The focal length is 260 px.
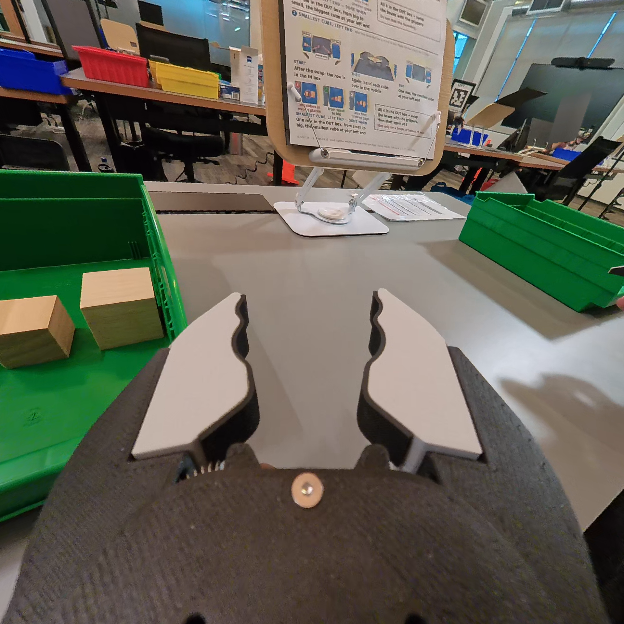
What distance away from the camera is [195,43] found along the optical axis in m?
1.801

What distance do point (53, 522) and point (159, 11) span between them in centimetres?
598.1

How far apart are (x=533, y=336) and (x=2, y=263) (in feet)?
2.158

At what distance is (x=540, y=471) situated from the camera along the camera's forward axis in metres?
0.056

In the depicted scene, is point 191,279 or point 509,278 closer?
point 191,279

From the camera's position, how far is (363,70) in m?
0.387

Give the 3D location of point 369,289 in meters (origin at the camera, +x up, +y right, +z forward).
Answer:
(0.033, 0.085, 0.387)

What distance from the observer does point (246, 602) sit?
38mm

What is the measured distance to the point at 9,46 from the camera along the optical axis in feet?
8.669

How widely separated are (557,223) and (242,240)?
0.688 meters

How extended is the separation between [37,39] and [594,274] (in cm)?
831.8

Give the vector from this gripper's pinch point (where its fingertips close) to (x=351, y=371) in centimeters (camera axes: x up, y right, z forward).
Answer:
(-7.1, 4.1, 12.3)

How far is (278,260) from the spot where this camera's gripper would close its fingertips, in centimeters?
27.9

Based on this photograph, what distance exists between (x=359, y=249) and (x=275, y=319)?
0.840 feet

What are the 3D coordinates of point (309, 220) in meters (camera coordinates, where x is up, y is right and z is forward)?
(0.188, -0.004, 0.539)

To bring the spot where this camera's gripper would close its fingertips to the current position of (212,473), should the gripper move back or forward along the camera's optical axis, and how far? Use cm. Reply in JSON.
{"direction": "back", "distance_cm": 9.1}

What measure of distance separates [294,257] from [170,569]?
0.406m

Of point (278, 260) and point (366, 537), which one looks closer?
point (366, 537)

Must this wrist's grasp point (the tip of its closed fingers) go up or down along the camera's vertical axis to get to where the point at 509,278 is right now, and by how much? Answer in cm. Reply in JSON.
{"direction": "up", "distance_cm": 5.4}

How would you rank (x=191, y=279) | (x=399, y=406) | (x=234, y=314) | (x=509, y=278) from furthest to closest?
(x=509, y=278), (x=191, y=279), (x=234, y=314), (x=399, y=406)

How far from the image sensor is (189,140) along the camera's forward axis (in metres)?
1.748

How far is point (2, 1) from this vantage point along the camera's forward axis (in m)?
3.945

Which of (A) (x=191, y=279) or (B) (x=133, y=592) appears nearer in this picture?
(B) (x=133, y=592)

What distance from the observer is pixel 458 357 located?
8.5 cm

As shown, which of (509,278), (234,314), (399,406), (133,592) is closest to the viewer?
(133,592)

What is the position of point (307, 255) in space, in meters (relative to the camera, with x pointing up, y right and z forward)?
(0.093, -0.007, 0.436)

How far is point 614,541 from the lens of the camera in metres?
0.232
